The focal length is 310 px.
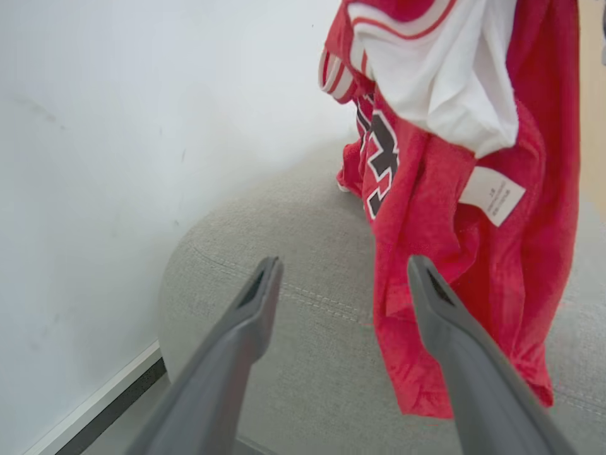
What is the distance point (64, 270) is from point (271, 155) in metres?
0.423

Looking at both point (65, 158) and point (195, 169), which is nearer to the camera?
point (65, 158)

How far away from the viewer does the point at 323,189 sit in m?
0.390

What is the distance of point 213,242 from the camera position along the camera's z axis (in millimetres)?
330

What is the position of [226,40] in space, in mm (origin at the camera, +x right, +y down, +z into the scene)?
(-113, -282, 484)

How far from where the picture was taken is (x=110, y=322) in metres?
0.442

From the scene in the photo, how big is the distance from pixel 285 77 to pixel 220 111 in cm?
20.0

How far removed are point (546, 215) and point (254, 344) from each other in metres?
0.174

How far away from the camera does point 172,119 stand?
1.443ft

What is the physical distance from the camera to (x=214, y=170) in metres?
0.540

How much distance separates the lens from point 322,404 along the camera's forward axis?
26.3 centimetres

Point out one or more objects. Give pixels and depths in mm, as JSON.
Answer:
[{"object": "grey sofa", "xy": [312, 354], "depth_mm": 260}]

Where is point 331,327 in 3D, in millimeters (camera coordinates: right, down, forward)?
(24, 85, 257)

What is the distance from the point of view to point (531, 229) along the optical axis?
166mm

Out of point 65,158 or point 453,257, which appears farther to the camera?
point 65,158

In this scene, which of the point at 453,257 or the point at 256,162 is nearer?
the point at 453,257

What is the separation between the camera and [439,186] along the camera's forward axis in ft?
0.550

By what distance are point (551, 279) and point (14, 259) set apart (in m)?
0.456
